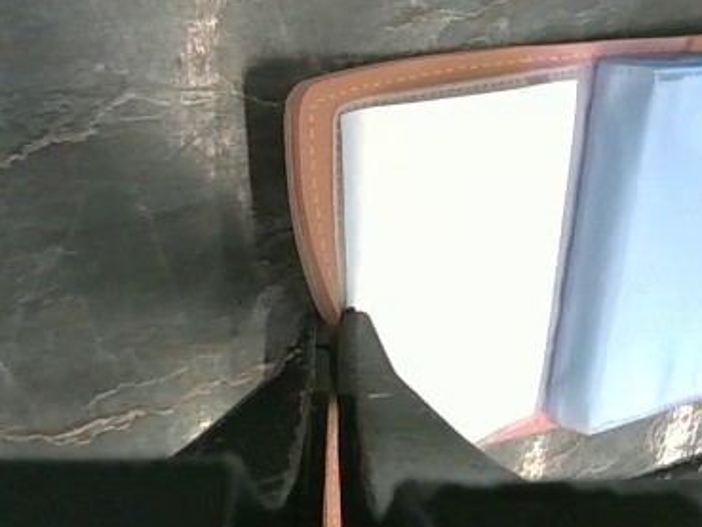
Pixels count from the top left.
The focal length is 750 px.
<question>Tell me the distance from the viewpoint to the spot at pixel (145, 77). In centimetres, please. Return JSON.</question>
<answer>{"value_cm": 12.3}</answer>
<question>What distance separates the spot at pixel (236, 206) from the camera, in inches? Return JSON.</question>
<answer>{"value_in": 5.5}</answer>
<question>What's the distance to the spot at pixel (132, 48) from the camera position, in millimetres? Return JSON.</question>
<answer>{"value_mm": 120}</answer>
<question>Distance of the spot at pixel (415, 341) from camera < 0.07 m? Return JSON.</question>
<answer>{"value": false}</answer>
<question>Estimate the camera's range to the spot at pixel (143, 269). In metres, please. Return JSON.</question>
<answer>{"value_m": 0.137}</answer>
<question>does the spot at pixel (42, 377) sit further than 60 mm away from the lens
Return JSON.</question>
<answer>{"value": true}</answer>
